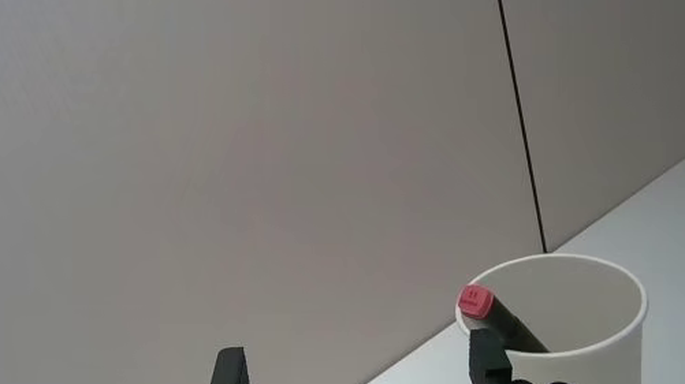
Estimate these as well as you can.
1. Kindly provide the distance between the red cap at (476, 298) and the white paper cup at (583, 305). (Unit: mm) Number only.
102
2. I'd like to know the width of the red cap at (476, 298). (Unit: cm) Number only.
1.3
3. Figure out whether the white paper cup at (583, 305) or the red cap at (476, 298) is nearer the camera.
red cap
